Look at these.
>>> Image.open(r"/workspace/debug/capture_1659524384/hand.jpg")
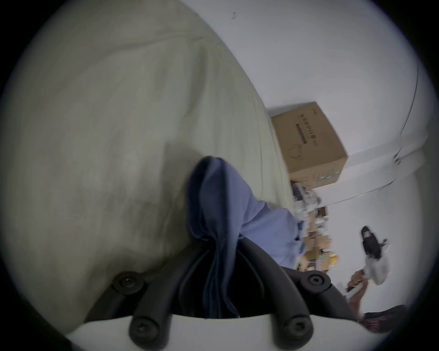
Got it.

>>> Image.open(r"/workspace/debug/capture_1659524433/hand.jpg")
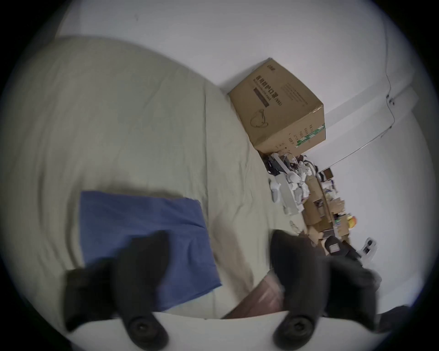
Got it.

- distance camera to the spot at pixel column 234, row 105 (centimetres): 91
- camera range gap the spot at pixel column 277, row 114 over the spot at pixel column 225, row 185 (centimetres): 27
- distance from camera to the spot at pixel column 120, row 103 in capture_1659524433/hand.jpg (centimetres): 24
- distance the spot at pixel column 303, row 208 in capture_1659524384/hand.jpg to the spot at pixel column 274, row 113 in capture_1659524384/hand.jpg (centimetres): 88
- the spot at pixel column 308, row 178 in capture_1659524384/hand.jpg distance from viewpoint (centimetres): 90
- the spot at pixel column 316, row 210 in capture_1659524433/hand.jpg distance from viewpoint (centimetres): 126
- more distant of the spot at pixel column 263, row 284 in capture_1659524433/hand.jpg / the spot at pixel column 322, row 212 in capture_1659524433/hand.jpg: spot at pixel column 322, row 212 in capture_1659524433/hand.jpg
